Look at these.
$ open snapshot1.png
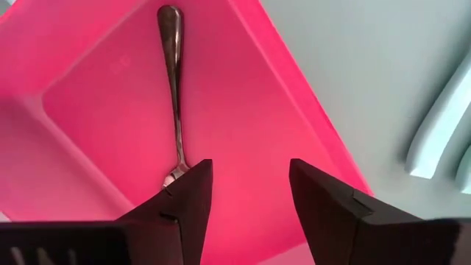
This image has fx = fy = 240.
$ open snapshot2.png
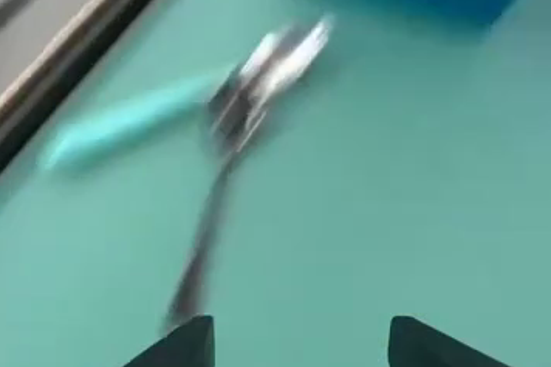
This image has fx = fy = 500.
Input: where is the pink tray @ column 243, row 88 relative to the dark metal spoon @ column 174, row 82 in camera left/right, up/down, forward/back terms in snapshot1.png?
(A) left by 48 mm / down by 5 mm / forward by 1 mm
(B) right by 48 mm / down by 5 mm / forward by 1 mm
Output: (B) right by 48 mm / down by 5 mm / forward by 1 mm
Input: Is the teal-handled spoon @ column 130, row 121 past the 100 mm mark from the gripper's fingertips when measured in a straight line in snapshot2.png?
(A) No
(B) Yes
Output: (B) Yes
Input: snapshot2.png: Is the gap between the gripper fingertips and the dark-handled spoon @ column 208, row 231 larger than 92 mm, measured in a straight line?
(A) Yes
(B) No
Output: (A) Yes
